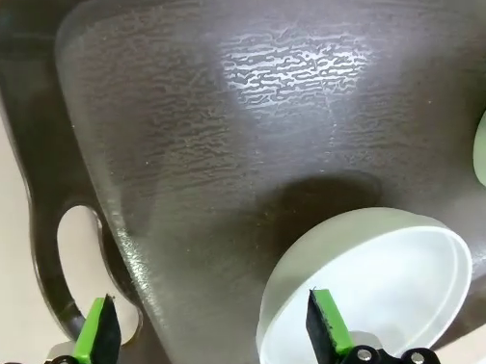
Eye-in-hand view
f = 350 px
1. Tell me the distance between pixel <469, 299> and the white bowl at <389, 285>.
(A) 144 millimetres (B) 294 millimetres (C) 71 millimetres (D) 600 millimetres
A
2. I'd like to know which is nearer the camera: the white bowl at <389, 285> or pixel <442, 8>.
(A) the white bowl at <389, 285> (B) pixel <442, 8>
B
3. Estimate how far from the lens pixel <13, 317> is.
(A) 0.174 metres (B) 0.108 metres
A
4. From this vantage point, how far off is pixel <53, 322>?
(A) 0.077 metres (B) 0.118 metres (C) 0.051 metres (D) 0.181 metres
D
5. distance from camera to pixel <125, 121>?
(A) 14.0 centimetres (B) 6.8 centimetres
A
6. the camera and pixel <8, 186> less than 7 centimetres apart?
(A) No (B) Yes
A
